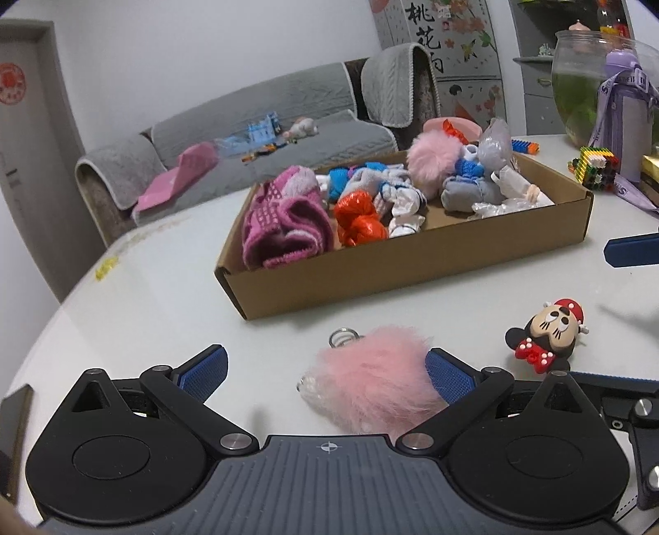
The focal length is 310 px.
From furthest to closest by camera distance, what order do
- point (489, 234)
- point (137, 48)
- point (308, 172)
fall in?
point (137, 48), point (308, 172), point (489, 234)

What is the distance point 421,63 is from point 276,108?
832mm

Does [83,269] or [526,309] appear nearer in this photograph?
[526,309]

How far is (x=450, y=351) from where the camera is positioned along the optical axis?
175 millimetres

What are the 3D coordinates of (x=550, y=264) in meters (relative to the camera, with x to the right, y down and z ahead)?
(0.183, -0.014, 0.209)

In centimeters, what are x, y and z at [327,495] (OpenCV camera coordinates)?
(0.0, 3.6, 4.3)

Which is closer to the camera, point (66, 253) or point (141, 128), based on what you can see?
point (66, 253)

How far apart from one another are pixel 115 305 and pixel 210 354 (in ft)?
0.98

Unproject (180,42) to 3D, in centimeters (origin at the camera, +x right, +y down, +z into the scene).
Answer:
(-88.3, -141.0, 125.5)

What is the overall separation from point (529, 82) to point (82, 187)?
2123 millimetres

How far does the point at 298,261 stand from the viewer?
20.5 cm

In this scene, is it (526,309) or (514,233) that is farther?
(514,233)

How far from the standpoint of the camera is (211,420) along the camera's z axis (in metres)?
0.07

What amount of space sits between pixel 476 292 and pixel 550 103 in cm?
136.0

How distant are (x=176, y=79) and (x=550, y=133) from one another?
6.604 feet

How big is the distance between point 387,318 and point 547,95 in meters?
1.42

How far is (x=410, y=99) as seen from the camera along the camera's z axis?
1.01m

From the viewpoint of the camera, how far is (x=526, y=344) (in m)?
0.13

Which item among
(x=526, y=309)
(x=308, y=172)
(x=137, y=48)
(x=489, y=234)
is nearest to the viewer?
(x=526, y=309)

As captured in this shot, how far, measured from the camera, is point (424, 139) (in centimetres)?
30.1

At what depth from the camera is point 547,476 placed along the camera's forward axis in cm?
3.8

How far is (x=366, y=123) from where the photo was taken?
126.6 centimetres

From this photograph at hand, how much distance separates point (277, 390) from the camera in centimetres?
18.3
